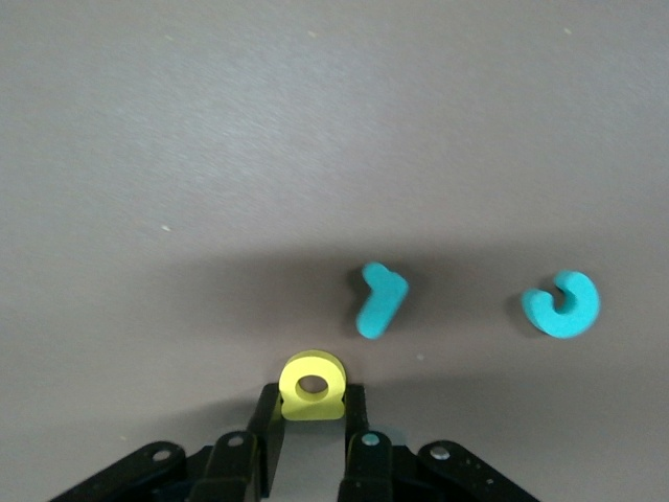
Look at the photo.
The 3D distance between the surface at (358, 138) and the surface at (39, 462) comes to 175 mm.
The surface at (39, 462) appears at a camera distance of 158 mm.
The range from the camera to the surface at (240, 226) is 149 mm.
